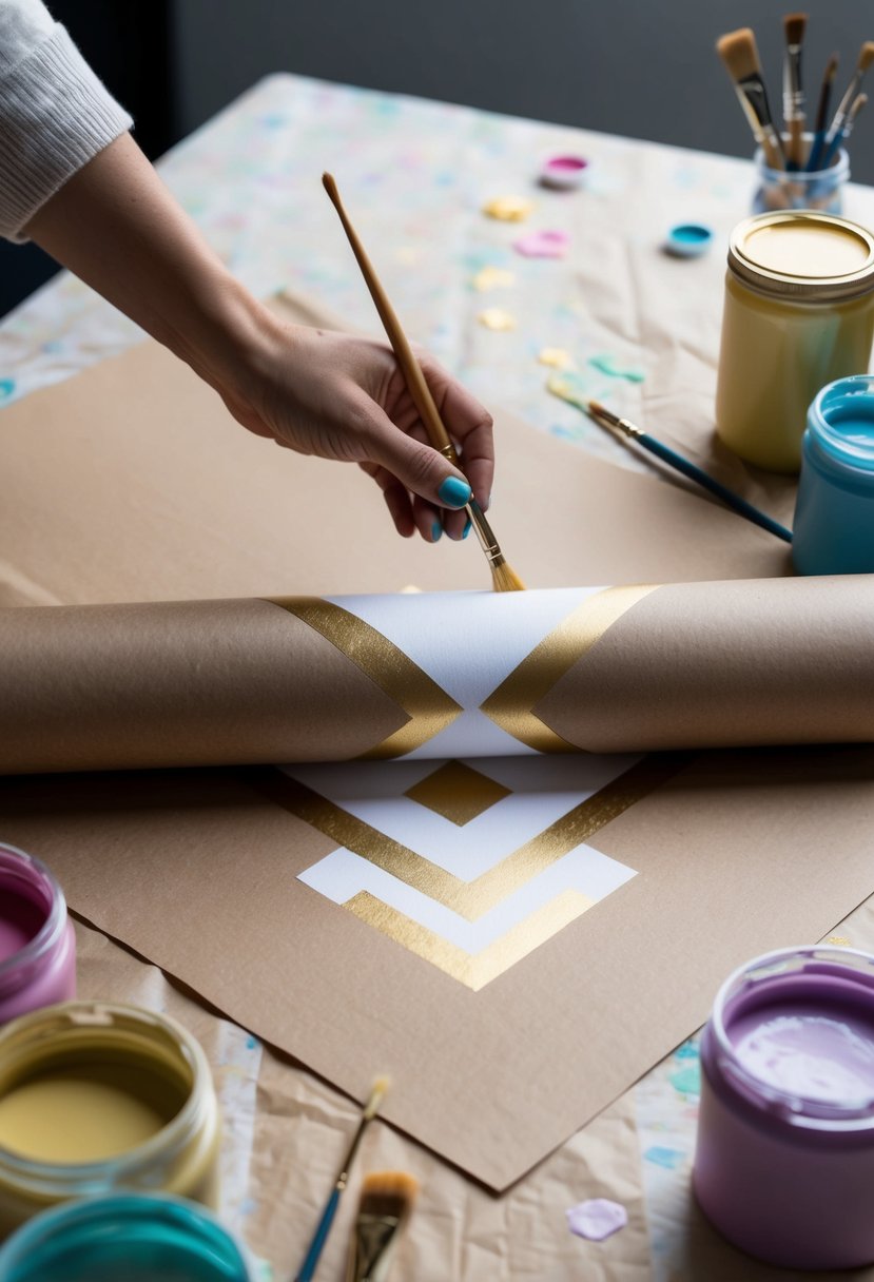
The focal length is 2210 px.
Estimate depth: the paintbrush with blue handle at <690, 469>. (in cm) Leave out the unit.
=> 108.8
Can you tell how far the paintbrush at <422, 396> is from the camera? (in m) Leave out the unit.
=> 1.012
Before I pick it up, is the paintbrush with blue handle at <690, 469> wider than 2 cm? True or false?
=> False
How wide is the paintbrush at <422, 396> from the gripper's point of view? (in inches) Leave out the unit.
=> 0.3
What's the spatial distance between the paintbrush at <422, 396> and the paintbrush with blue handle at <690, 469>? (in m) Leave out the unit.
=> 0.154
